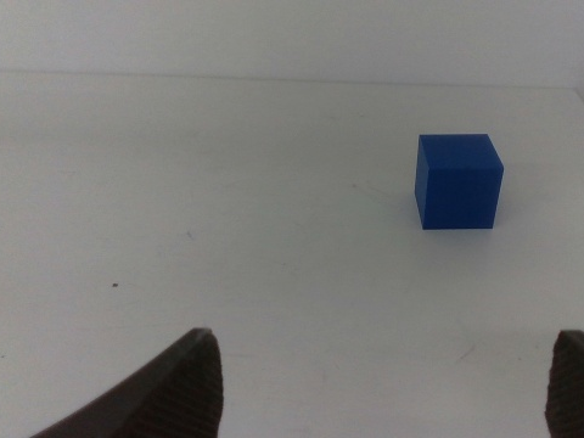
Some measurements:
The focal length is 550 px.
[request] Is the small matte dark-blue cube found on the right side of the jaws from the camera's view?
[reply] yes
[request] Along the direction of approach, how far does the small matte dark-blue cube lie ahead of the tips in cm? Leave out the unit.
[reply] 26.0
